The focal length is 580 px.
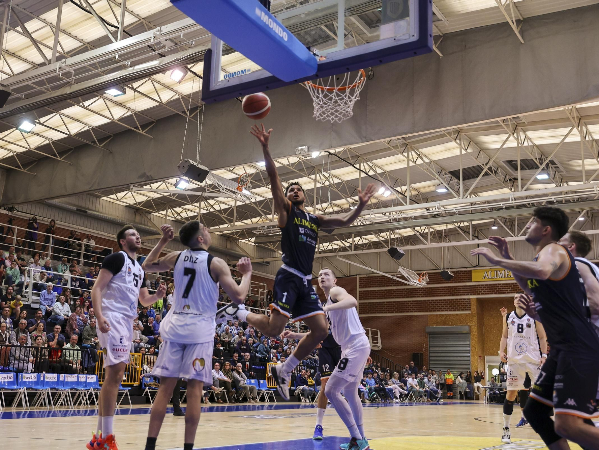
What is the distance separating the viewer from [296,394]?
2098 cm

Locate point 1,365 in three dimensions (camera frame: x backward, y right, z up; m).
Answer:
(-13.30, -6.80, -3.21)

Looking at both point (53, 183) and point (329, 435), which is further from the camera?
point (53, 183)

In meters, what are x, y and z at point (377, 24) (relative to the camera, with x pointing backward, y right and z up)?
(-7.81, 1.05, 2.68)

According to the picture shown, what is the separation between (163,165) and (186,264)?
16587mm

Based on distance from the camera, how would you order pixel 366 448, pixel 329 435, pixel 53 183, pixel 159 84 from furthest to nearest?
pixel 53 183 → pixel 159 84 → pixel 329 435 → pixel 366 448

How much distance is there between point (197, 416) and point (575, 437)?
9.26 ft

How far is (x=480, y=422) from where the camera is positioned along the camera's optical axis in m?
12.5

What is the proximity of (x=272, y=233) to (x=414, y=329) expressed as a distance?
1277cm

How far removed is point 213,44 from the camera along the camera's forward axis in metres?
9.23

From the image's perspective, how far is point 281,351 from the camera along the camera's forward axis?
2494 cm

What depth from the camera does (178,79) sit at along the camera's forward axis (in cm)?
1624

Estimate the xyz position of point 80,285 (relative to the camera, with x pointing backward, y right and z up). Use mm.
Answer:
(-21657, -8155, -2255)

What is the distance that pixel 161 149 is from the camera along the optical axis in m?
21.4

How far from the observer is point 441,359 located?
3648cm

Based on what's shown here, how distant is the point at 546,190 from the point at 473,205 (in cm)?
507

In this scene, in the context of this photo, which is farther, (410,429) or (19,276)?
(19,276)

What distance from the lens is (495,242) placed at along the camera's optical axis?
4368 millimetres

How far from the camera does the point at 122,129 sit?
22.7 m

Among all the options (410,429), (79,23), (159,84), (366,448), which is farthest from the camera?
(159,84)

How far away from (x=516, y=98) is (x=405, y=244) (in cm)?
2252

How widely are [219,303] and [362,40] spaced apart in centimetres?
1996

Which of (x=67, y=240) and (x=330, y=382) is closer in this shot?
(x=330, y=382)
